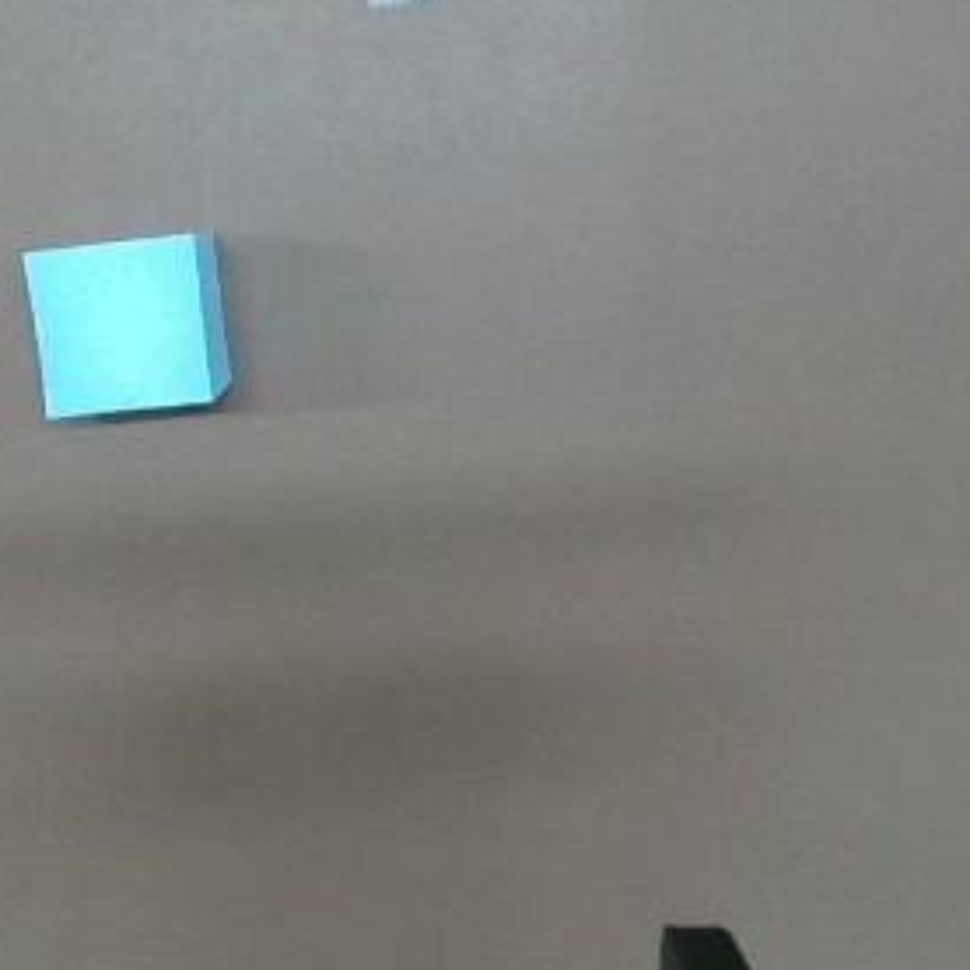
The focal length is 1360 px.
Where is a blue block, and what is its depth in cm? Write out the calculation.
Location: (127, 327)
Opposite edges: (118, 243), (140, 413)
Size in pixels = sqrt((140 - 118)^2 + (413 - 243)^2) = 171 px
Real size ≈ 6.1 cm
Depth = focal length * real size / size in pixels = 1360 * 6.1 / 171 = 48.5 cm
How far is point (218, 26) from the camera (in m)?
0.511
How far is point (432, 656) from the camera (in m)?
0.559
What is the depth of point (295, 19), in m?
0.510
